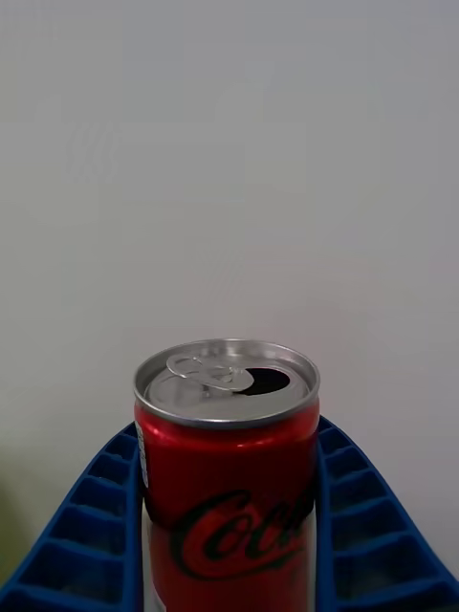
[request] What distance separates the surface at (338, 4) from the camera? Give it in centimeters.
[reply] Around 16.3 centimeters.
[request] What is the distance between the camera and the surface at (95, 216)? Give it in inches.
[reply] Around 7.9 inches.
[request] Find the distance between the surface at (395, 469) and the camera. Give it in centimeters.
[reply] Around 19.3 centimeters.
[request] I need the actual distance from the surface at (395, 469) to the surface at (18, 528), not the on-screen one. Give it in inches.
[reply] Around 10.9 inches.
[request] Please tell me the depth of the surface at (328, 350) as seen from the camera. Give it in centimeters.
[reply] Around 19.0 centimeters.
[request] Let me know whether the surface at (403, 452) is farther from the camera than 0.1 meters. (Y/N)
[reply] Y.
